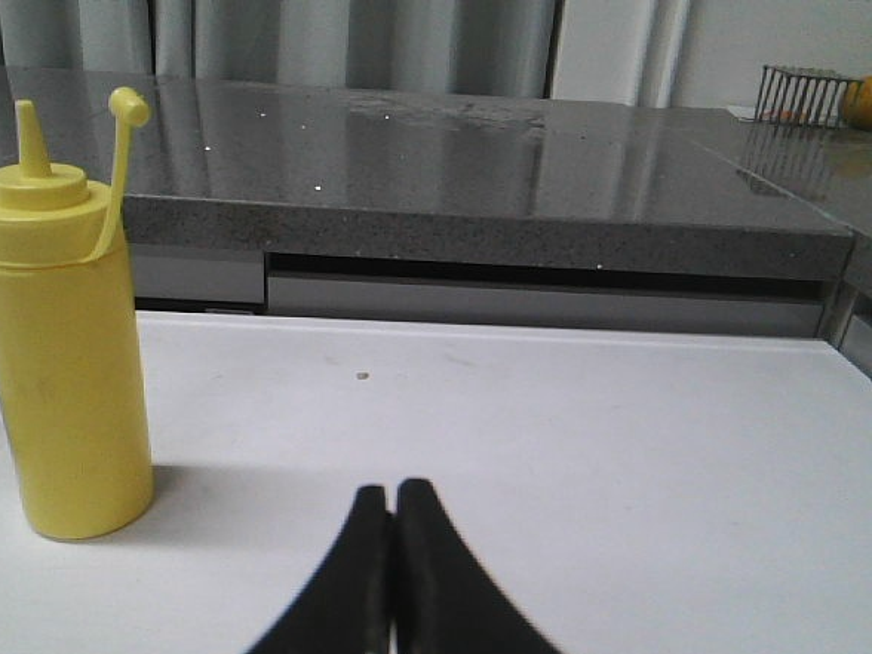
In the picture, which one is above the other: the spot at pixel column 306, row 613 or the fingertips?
In the picture, the fingertips are above the spot at pixel column 306, row 613.
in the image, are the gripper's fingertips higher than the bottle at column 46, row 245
No.
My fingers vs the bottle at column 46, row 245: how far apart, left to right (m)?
It's 0.142 m left.
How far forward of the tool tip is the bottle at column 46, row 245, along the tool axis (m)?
The bottle at column 46, row 245: 0.188 m.
